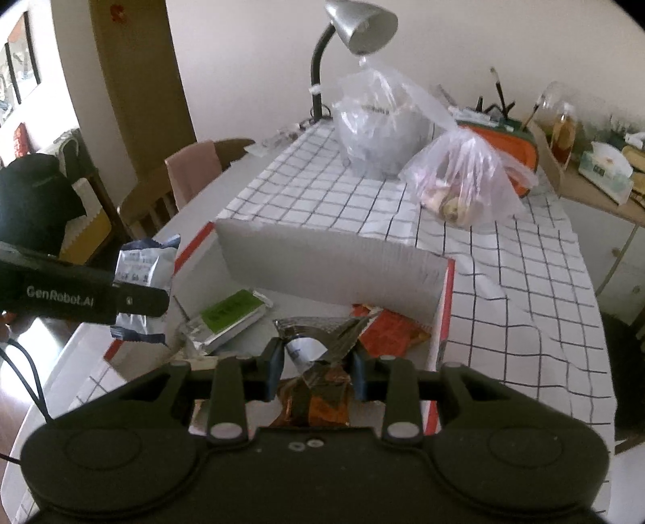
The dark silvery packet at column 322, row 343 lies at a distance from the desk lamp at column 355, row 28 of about 62.6 cm.
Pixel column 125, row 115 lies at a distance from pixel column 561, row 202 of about 241.6 cm.
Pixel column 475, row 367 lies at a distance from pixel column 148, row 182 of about 83.4 cm.
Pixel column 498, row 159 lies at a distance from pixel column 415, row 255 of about 24.6 cm.
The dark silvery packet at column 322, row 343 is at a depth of 12.0 cm.
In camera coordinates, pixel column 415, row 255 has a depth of 28.1 cm.
